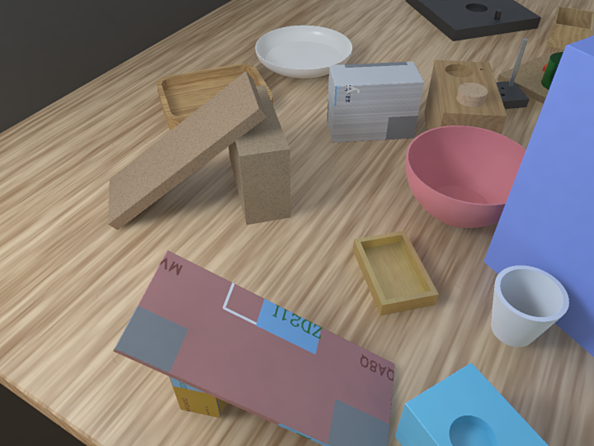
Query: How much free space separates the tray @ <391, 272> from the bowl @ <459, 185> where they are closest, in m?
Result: 0.029
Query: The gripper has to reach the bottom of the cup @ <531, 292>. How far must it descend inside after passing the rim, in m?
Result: 0.048
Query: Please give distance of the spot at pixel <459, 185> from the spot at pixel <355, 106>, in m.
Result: 0.147
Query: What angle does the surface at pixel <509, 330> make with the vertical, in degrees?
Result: 11
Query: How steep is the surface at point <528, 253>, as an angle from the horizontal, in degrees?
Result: 90
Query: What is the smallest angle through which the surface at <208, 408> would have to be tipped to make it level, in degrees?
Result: 90
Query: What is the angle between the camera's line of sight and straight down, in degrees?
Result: 46
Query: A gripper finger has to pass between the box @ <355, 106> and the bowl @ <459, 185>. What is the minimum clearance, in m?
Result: 0.069
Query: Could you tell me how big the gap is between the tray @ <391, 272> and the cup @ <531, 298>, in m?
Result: 0.044
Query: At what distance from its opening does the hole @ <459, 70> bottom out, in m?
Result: 0.009
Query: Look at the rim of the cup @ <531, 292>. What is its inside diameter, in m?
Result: 0.047
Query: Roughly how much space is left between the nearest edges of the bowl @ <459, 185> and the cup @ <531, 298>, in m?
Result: 0.059
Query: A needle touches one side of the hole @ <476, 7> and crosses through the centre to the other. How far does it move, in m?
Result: 0.037
